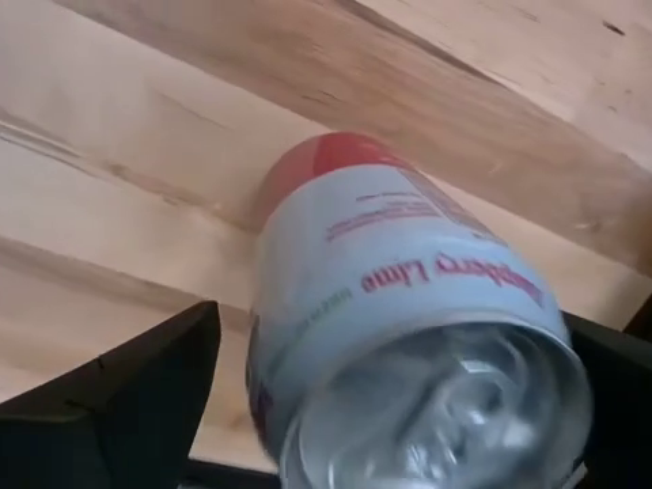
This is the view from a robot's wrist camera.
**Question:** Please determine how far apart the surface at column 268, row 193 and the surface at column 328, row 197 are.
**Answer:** 2.5 inches.

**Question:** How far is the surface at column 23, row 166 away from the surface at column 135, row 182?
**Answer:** 1.6 inches.

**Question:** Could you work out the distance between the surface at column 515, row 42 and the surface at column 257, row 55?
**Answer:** 3.8 inches.

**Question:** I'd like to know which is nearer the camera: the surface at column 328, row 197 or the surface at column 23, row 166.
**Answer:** The surface at column 328, row 197.

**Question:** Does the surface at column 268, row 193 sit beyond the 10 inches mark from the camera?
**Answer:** Nope.

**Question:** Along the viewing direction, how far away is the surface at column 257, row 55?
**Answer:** 6.2 inches.

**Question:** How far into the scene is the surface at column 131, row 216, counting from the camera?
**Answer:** 7.1 inches.

